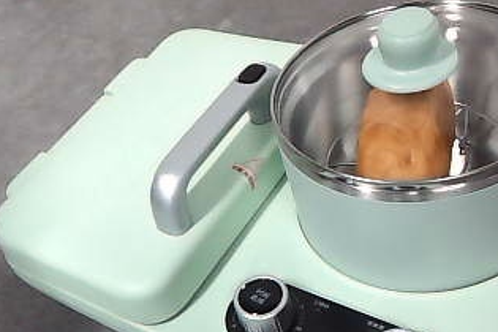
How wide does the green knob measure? 4.2 cm
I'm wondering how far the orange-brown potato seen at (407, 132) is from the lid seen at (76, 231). 22.1 cm
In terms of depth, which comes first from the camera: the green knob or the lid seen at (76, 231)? The green knob
